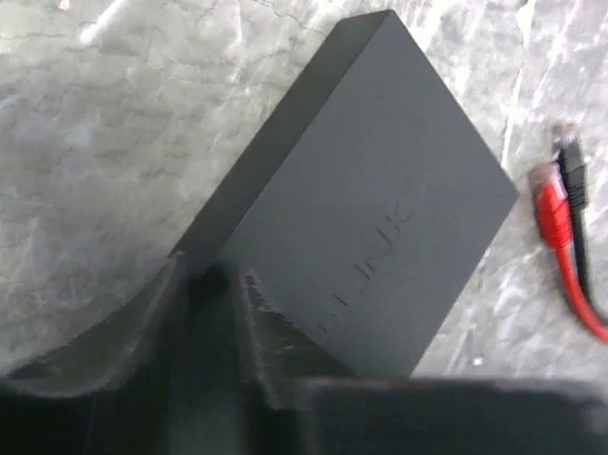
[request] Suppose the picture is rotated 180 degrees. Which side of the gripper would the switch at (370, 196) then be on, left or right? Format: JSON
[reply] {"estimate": "left"}
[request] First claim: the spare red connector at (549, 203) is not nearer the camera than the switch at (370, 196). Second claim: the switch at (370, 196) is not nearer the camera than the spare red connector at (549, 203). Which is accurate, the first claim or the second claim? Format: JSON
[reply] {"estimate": "the first claim"}
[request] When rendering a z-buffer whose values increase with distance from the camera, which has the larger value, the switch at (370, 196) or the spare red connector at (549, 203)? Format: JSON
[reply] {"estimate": "the spare red connector"}
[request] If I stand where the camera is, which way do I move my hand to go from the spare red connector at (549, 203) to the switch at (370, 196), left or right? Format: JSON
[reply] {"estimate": "left"}
